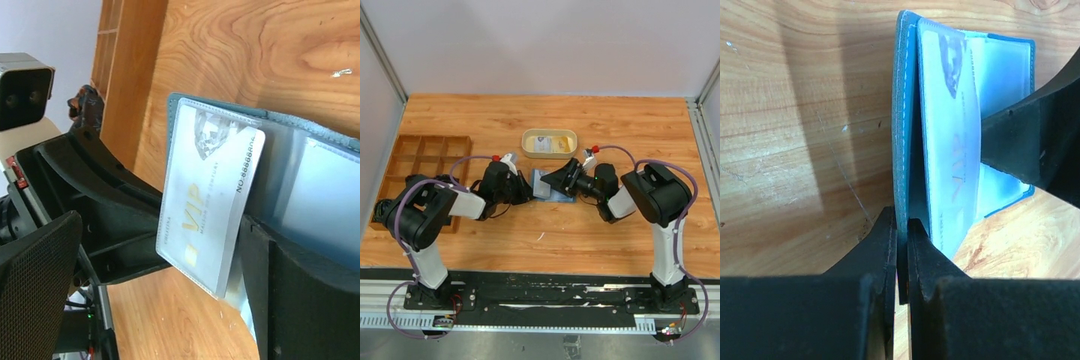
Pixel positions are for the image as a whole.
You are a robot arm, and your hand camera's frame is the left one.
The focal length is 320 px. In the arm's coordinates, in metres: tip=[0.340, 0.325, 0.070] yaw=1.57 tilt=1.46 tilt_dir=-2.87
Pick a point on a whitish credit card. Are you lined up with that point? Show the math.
Whitish credit card: pixel (210, 198)
Going straight down, the gripper lands at: (210, 226)
Gap right in the image ≈ 0.006 m
Gap up in the image ≈ 0.012 m
Image right, in the arm's axes = (cos(yaw), sin(yaw)) = (cos(1.57), sin(1.57)) = (0.001, 1.000)
Image up, in the arm's axes = (-sin(yaw), cos(yaw)) = (-1.000, 0.001)
Move = gap right × image right + gap up × image up = 0.006 × (0.001, 1.000) + 0.012 × (-1.000, 0.001) = (-0.012, 0.006) m
Target = tip + move = (0.340, 0.325) + (-0.012, 0.006) = (0.328, 0.331) m
Length of the move = √((-0.012)² + 0.006²) = 0.013 m
Lined up (within 0.02 m)? 0.013 < 0.02, so yes
